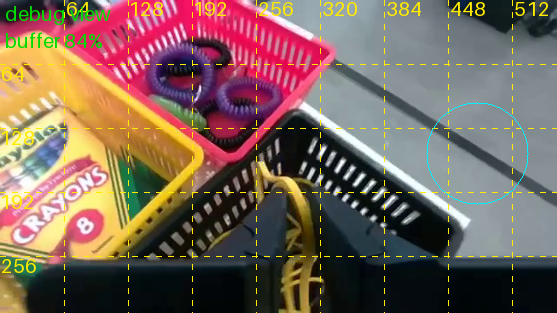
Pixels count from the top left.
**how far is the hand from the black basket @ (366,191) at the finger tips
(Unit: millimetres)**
76 mm

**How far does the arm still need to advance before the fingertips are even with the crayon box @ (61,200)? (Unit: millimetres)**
37 mm

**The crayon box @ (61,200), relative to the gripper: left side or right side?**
Left

